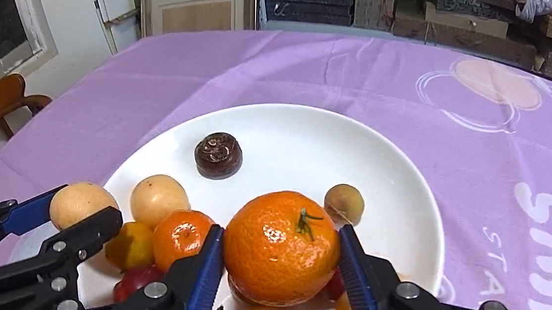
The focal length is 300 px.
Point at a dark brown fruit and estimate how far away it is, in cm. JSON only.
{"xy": [217, 155], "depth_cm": 25.6}
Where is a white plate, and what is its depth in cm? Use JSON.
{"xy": [300, 148], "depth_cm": 27.4}
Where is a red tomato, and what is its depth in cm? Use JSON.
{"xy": [138, 277], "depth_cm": 15.5}
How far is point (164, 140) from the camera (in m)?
0.269
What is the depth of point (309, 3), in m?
1.166
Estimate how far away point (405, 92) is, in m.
0.363
